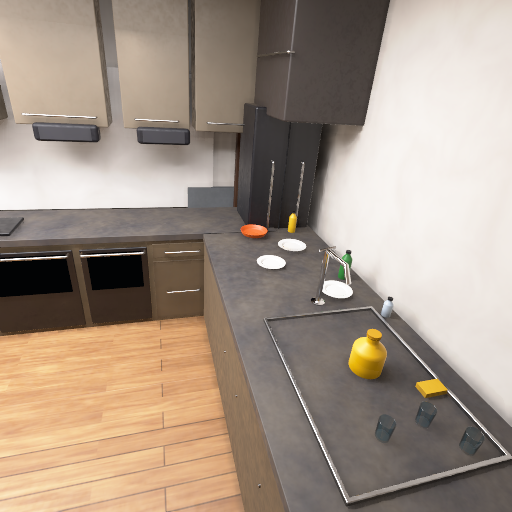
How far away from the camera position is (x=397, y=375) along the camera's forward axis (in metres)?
1.67

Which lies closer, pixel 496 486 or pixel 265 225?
pixel 496 486

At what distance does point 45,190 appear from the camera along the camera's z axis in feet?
10.77

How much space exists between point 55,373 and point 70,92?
7.219ft

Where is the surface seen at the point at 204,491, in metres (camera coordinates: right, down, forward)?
(-0.300, 1.371, 1.981)

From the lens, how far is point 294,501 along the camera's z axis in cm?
113.4

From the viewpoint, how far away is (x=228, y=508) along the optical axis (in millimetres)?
1913

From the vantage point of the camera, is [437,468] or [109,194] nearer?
[437,468]

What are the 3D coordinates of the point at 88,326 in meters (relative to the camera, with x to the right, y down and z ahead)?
(-1.547, 0.651, 3.144)

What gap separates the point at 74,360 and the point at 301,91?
270.9cm

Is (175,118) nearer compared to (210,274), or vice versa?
(210,274)

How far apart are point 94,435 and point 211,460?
79.2 cm

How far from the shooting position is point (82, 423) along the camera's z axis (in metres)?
2.30

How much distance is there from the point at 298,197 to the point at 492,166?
162.7 centimetres

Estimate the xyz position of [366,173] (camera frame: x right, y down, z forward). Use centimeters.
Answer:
(82.7, -61.7, 254.7)

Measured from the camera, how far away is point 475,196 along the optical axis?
5.505ft

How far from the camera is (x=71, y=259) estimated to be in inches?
109.75

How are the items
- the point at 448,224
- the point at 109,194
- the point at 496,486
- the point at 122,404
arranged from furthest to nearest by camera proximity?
1. the point at 109,194
2. the point at 122,404
3. the point at 448,224
4. the point at 496,486

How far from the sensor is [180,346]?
118.91 inches

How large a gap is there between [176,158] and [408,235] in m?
2.37

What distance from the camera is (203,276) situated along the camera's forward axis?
3200 millimetres

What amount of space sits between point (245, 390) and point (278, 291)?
2.426 ft

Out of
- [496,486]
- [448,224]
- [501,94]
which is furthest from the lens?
[448,224]
